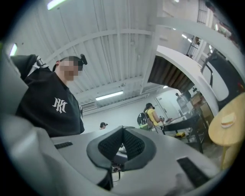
**The spot at pixel [104, 110] is how far from the camera? Measure in feet. Answer in JSON.**
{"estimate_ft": 11.3}

**The spot at pixel [172, 97] is how far from the camera? Measure in feet. Answer in JSON.**
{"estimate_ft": 11.9}

**The spot at pixel [108, 77] is how far from the camera? Measure in feet. Answer in JSON.**
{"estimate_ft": 6.5}

**The spot at pixel [149, 50] is how far from the camera? Measure in feet. Answer in JSON.**
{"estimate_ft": 4.4}

**The spot at pixel [75, 95] is how far from the camera? Measure in feet. Answer in JSON.**
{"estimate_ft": 7.1}

**The spot at pixel [110, 116] is how far from the camera? Measure in feet. Answer in JSON.**
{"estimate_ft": 10.8}

**What's the distance to the spot at pixel [168, 117] from the camera position? Measure in feet. Answer in JSON.**
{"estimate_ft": 9.9}

